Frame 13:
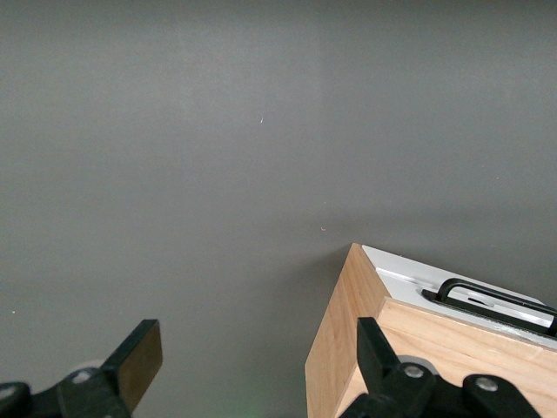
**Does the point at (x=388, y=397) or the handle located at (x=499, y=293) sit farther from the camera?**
The handle located at (x=499, y=293).

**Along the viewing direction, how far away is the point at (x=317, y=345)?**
59.5 cm.

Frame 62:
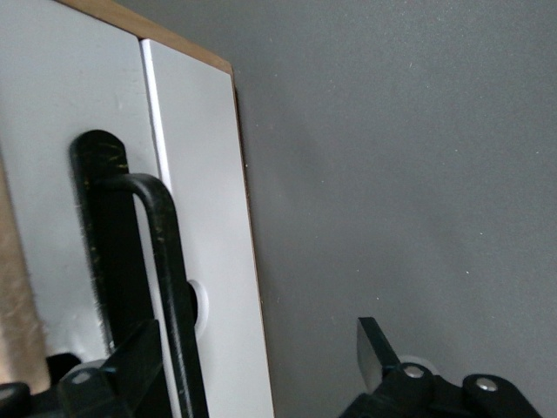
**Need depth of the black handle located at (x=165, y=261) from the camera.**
14.6 cm.

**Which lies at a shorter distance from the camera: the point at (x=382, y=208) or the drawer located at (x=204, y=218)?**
The drawer located at (x=204, y=218).

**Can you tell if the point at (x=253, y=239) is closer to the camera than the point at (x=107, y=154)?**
No.

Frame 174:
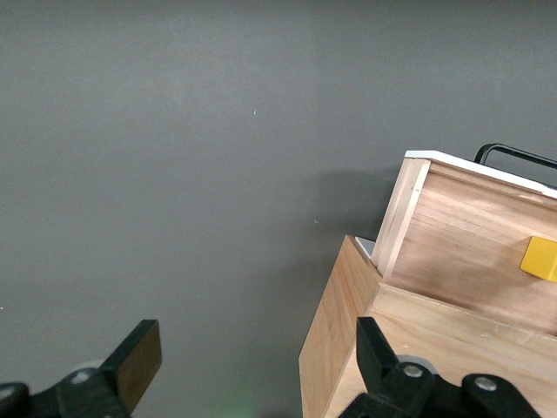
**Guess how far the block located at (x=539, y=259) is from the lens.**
42.4 cm.

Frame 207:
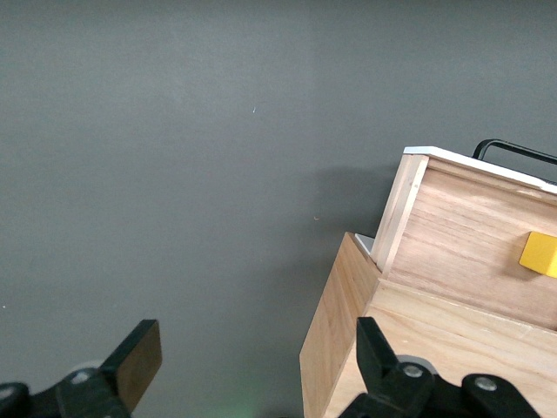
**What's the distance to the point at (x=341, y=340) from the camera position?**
43.7 cm.

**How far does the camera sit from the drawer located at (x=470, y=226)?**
44.4 cm.

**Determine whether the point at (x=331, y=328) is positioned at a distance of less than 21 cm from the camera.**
No.

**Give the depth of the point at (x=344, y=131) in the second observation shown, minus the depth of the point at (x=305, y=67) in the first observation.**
-24.6 cm.

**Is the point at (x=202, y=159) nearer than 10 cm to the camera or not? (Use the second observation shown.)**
No.

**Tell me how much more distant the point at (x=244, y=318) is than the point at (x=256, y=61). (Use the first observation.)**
10.1 cm.

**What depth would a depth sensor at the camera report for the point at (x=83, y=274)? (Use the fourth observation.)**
60.9 cm.

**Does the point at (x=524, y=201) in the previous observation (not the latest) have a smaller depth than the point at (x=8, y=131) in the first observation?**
Yes.

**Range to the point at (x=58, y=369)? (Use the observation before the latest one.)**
65.1 cm.

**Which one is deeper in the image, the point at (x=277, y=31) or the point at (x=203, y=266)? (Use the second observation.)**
The point at (x=277, y=31).

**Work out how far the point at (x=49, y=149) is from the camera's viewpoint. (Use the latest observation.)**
55.7 cm.

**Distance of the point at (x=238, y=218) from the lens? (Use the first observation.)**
57.7 cm.

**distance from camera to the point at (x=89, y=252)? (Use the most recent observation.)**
59.9 cm.

